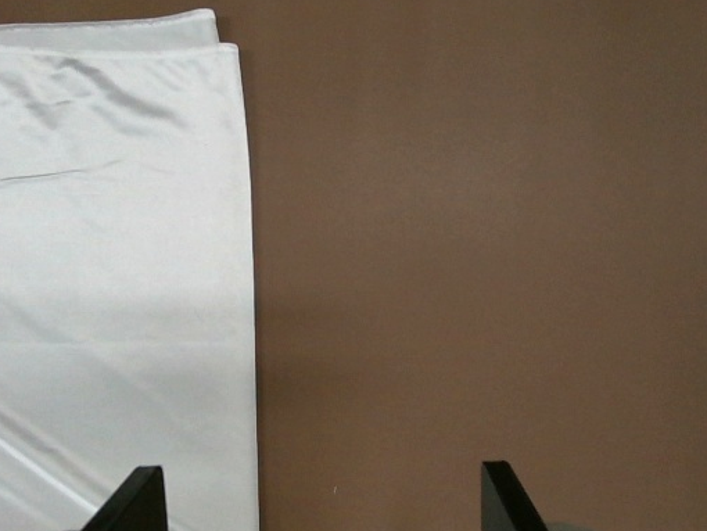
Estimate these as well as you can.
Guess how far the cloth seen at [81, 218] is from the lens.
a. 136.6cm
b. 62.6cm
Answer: b.
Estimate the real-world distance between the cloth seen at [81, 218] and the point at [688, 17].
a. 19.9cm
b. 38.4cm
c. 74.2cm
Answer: c.
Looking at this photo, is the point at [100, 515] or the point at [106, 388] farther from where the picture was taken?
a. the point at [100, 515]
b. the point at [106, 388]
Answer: b.
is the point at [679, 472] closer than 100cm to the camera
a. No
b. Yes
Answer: b.
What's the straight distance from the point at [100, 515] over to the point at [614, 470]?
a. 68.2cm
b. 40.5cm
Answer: a.
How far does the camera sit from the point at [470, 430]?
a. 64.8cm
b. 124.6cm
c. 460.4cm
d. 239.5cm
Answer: a.
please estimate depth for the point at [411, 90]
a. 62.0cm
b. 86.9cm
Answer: a.
